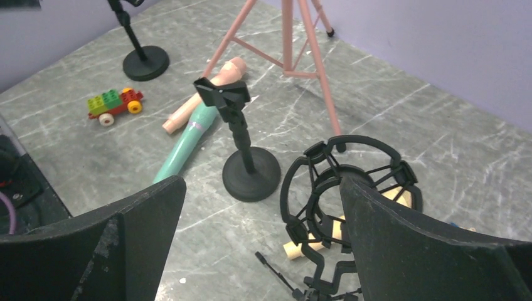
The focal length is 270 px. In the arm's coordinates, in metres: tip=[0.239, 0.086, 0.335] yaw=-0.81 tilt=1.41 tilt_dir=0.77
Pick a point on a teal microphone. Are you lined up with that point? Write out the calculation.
Teal microphone: pixel (204, 114)
Where the gripper would land if lowered straight down: (280, 268)
Gap right in the picture ≈ -0.149 m
Gap up in the picture ≈ 0.283 m
Picture right, in the arm's axes = (cos(yaw), sin(yaw)) = (cos(-0.81), sin(-0.81)) = (0.689, -0.724)
Picture up, in the arm's axes = (-sin(yaw), cos(yaw)) = (0.724, 0.689)
Move = gap right × picture right + gap up × picture up = -0.149 × (0.689, -0.724) + 0.283 × (0.724, 0.689) = (0.102, 0.303) m
Target = tip + move = (0.239, 0.086) + (0.102, 0.303) = (0.341, 0.389) m
Length of the move = √(0.102² + 0.303²) = 0.320 m
Lined up (within 0.02 m)? 0.320 ≥ 0.02, so no
